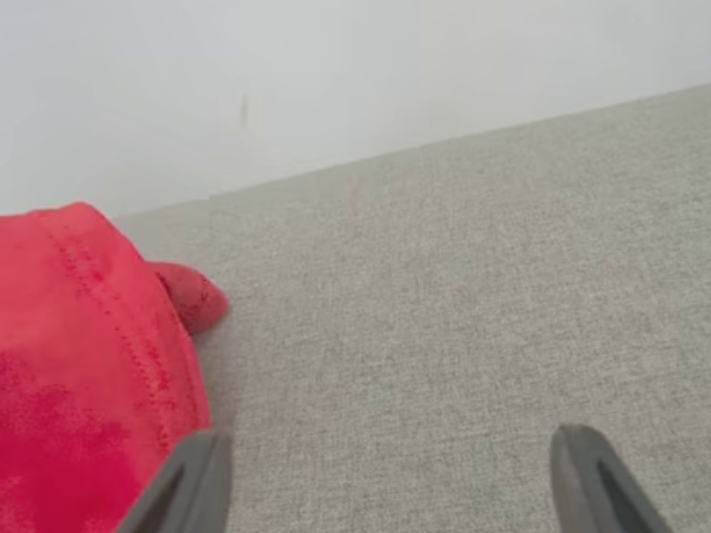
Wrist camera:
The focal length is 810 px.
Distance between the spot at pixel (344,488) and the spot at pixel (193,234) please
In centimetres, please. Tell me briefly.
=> Best guess: 21cm.
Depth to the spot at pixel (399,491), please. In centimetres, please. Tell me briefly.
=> 19cm from the camera.
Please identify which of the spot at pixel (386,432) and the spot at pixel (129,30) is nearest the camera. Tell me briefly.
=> The spot at pixel (386,432) is the nearer one.
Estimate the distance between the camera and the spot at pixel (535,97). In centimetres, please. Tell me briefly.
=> It's about 57cm away.
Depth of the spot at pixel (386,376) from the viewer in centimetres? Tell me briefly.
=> Close to 23cm.
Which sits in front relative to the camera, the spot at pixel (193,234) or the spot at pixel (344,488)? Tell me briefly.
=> The spot at pixel (344,488) is nearer.
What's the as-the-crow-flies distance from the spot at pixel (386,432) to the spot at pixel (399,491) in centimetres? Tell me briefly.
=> Approximately 2cm.
